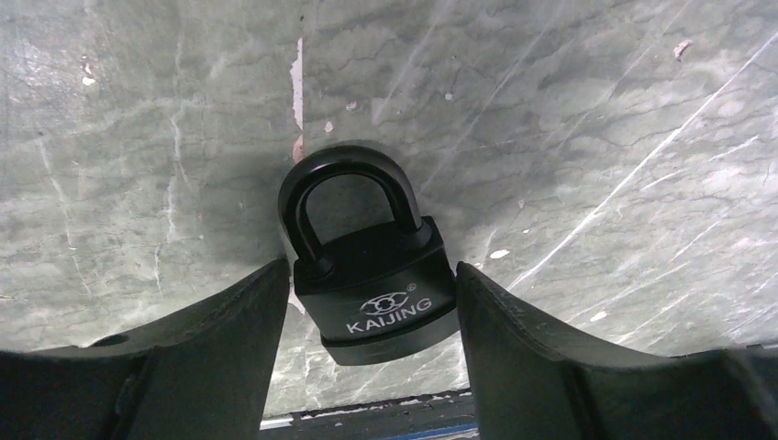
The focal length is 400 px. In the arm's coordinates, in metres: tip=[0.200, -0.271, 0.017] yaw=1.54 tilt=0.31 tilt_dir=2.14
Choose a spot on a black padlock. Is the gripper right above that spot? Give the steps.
Black padlock: at (385, 307)
Where the gripper would land: (371, 268)
Offset right in the picture ≈ 0.001 m
Offset up in the picture ≈ 0.001 m
Picture right, in the arm's axes = (cos(yaw), sin(yaw)) = (cos(1.54), sin(1.54)) = (0.031, 1.000)
Picture up, in the arm's axes = (-sin(yaw), cos(yaw)) = (-1.000, 0.031)
Move = offset right * picture right + offset up * picture up = 0.001 * (0.031, 1.000) + 0.001 * (-1.000, 0.031) = (-0.001, 0.001) m
Target = tip + move = (0.200, -0.271) + (-0.001, 0.001) = (0.199, -0.270) m
Length of the move = sqrt((-0.001)^2 + 0.001^2) = 0.001 m
Lined up (within 0.02 m)? 0.001 < 0.02, so yes
